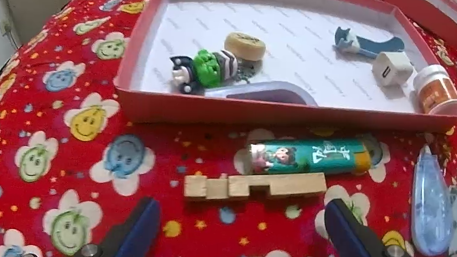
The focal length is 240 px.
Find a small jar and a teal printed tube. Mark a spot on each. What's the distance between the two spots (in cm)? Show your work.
Small jar: at (437, 95), depth ≈ 15.5 cm
Teal printed tube: at (308, 157), depth ≈ 13.6 cm
Gap in the image plane ≈ 13.7 cm
Depth gap = 15.5 - 13.6 = 1.9 cm
Distance = √(gap in the image plane² + depth gap²) = √(13.7² + 1.9²) = 13.8 cm
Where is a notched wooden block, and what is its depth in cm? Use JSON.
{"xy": [255, 186], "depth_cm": 12.4}
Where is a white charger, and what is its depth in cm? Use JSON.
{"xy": [393, 69], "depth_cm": 17.3}
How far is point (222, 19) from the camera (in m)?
0.21
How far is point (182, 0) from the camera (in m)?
0.23
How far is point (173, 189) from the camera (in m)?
0.13
